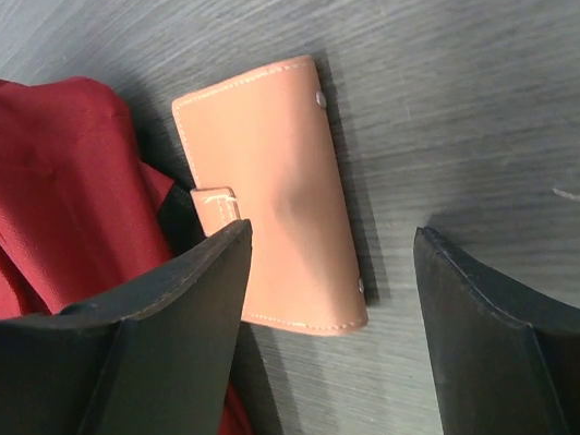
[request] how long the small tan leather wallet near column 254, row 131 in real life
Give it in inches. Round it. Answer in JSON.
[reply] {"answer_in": 4}
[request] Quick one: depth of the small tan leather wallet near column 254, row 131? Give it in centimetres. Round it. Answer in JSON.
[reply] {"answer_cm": 16}
